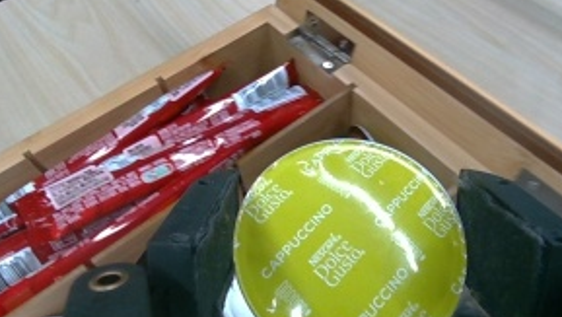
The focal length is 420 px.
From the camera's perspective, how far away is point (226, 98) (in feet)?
0.720

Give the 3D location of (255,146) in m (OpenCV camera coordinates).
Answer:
(-0.012, -0.006, 0.205)

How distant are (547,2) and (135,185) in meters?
0.352

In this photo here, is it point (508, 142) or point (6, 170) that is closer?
point (508, 142)

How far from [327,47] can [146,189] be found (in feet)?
0.379

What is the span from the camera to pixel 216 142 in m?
0.198

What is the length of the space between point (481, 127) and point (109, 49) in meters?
0.297

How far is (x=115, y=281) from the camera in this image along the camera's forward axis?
0.066 metres

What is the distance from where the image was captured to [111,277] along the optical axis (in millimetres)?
66

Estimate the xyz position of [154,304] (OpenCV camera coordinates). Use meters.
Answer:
(-0.020, 0.024, 0.069)

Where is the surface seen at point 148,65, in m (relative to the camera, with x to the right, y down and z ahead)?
(-0.102, -0.073, 0.339)

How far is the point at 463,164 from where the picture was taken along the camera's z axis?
174mm

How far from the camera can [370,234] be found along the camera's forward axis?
0.270 ft

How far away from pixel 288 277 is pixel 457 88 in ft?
0.434

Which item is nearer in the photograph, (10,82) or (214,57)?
(214,57)

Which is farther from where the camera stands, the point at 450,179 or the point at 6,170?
the point at 6,170

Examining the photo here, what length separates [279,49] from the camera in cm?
24.4

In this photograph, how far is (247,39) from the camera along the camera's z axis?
0.777ft

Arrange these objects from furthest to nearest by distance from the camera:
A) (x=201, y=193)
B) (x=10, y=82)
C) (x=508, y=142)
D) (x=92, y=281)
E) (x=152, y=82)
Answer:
(x=10, y=82) > (x=152, y=82) > (x=508, y=142) > (x=201, y=193) > (x=92, y=281)

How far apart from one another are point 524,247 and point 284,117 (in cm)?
15.4

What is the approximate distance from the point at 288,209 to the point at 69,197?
127 mm

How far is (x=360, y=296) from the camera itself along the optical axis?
8.0cm

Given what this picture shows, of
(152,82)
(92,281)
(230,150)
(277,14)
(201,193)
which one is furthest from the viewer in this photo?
(277,14)
